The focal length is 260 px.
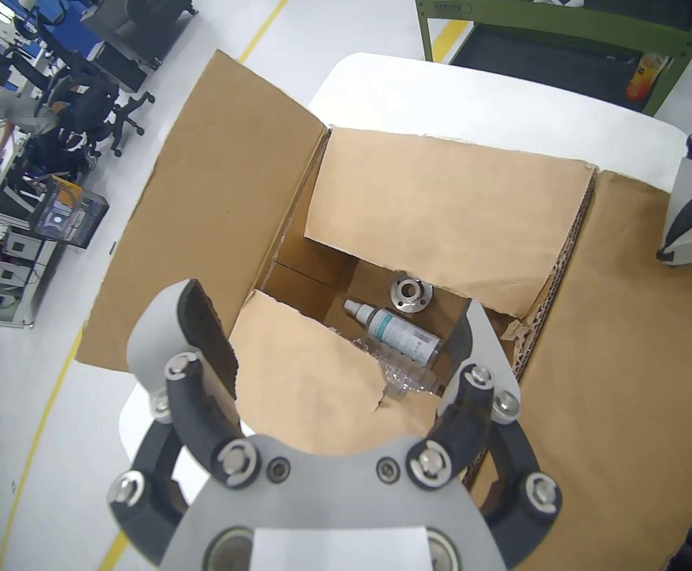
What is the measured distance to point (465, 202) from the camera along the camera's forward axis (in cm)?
20.7

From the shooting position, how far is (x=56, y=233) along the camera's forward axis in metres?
1.959

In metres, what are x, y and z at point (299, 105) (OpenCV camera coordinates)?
(-0.037, -0.184, 0.254)

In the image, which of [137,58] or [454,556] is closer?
[454,556]

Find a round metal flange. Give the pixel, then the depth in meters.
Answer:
[411,294], 0.356 meters

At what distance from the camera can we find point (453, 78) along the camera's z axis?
15.77 inches

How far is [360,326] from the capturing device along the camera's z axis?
0.370m

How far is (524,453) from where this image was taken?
0.071 metres

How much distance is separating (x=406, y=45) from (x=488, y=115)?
50.26 inches

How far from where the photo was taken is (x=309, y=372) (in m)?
0.223

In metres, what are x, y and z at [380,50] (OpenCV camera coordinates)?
(0.227, -1.232, 1.271)

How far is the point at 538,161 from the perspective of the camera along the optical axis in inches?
7.14

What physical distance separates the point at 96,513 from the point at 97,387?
77.6cm

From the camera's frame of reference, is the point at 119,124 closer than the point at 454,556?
No

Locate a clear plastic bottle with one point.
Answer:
[403,379]

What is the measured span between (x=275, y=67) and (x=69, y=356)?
102.67 inches

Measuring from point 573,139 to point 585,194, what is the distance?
0.242m

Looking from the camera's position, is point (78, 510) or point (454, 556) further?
point (78, 510)

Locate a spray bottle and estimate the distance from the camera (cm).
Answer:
(397, 331), 32.3 cm

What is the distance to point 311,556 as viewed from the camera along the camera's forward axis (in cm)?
4.6
